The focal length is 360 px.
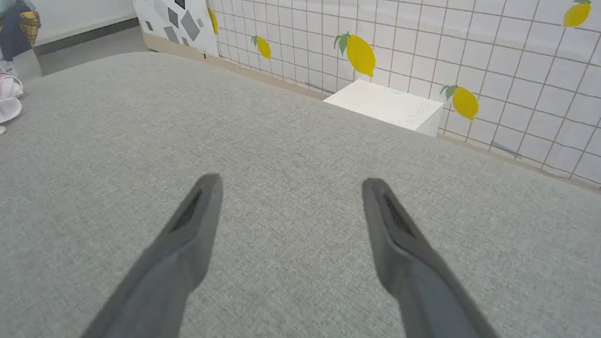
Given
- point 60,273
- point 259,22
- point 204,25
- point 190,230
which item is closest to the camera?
point 190,230

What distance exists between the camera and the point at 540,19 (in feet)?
1.940

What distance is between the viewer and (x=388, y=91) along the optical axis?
2.744ft

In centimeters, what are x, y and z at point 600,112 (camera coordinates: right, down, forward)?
(49.9, -9.4, 60.3)

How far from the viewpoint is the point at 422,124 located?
72.1 centimetres

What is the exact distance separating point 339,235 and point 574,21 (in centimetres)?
60.8

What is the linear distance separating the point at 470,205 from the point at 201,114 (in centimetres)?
23.5

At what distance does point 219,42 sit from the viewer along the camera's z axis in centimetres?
120.4

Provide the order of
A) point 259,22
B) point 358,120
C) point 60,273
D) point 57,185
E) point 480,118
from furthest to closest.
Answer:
point 259,22 → point 480,118 → point 358,120 → point 57,185 → point 60,273

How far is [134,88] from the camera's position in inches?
15.24

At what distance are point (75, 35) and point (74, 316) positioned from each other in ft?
6.324

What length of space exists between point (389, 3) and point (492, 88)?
0.888 feet

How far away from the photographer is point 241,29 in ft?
3.580

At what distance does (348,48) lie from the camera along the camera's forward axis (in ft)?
2.862

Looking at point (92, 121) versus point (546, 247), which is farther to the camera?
point (92, 121)

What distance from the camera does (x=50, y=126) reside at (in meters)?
0.321

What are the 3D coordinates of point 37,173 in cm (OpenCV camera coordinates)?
(-20.3, 0.4, 26.1)

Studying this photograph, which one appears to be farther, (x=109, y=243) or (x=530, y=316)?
(x=109, y=243)

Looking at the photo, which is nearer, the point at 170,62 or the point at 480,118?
the point at 170,62

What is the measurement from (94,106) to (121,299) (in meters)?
0.346

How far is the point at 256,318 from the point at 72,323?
8.9 centimetres

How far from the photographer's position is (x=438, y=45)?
724 mm

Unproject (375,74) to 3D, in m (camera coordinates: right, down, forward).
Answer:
(0.182, -0.228, 0.859)
